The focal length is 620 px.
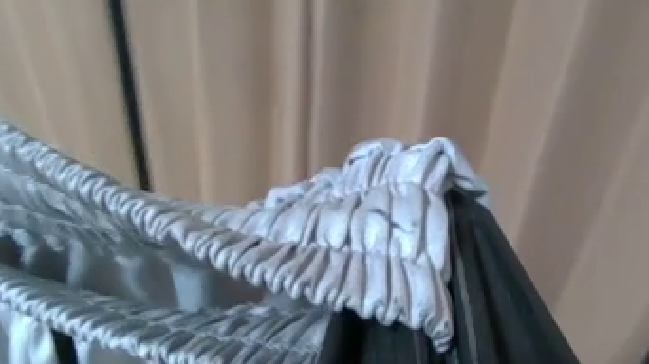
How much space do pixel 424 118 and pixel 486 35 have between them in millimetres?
149

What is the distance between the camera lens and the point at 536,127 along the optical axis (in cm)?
83.4

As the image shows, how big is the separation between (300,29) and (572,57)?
379 mm

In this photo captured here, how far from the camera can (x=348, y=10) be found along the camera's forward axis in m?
0.851

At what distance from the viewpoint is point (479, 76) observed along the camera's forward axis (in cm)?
82.4

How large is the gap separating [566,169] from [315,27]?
403 mm

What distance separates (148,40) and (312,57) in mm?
328

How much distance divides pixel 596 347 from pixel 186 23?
86.6 centimetres

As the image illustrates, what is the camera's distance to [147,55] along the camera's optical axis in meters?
1.116

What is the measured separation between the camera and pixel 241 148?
3.573 ft

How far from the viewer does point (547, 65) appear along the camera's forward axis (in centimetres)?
78.3

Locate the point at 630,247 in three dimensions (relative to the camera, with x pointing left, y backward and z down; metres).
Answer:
(-0.455, -0.866, 0.096)

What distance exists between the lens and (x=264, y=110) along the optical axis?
1.043 meters

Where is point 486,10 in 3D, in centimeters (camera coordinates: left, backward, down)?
(-20.4, -77.0, -21.3)

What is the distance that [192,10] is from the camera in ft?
3.105

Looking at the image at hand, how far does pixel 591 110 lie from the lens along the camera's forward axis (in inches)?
30.54

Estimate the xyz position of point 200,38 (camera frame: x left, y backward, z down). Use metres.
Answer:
(0.184, -0.966, -0.213)

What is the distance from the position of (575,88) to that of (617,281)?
0.336m
